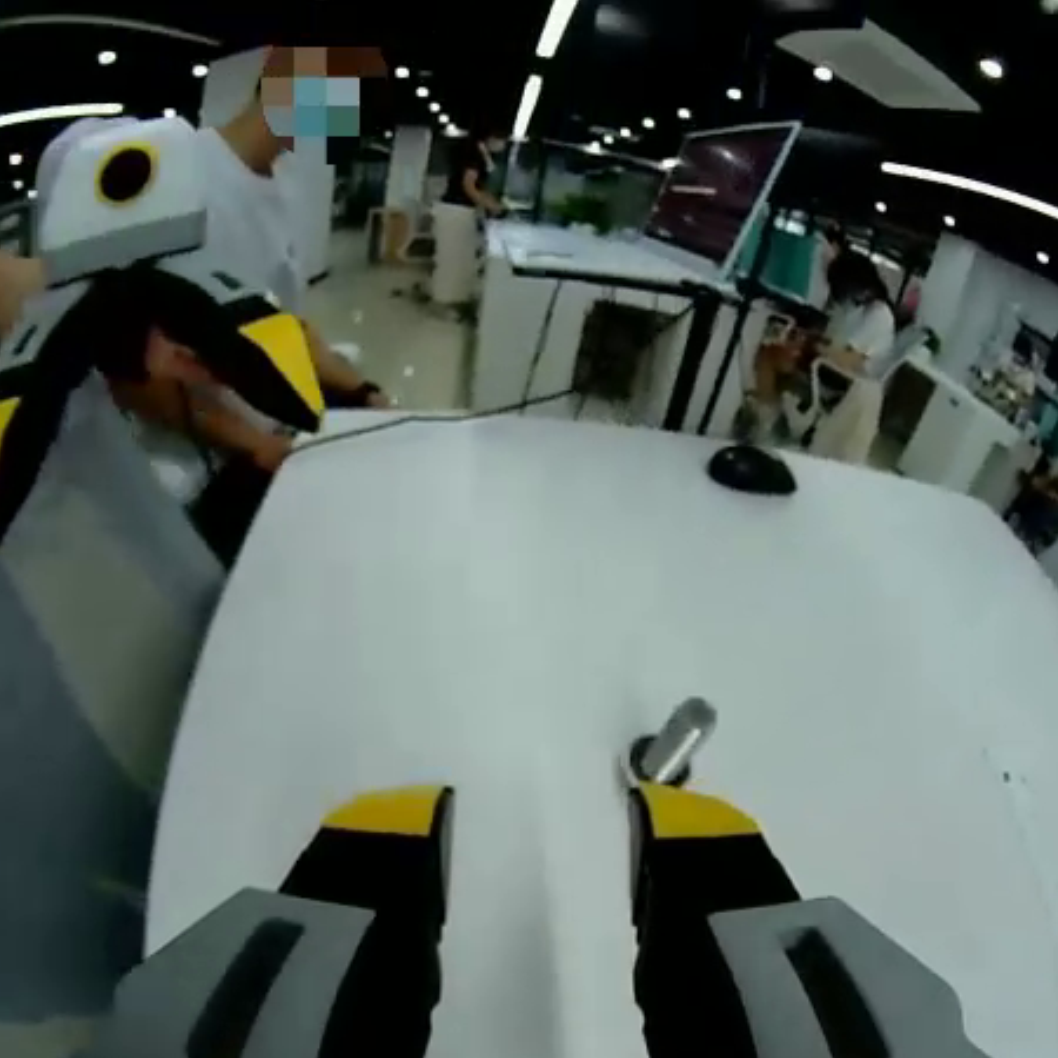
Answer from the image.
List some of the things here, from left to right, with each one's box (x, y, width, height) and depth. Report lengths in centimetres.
white desk: [470, 223, 296, 210], 177.4 cm
silver metal cylinder: [632, 698, 85, 85], 21.8 cm
computer monitor: [644, 122, 155, 153], 49.5 cm
black computer mouse: [708, 444, 89, 52], 46.8 cm

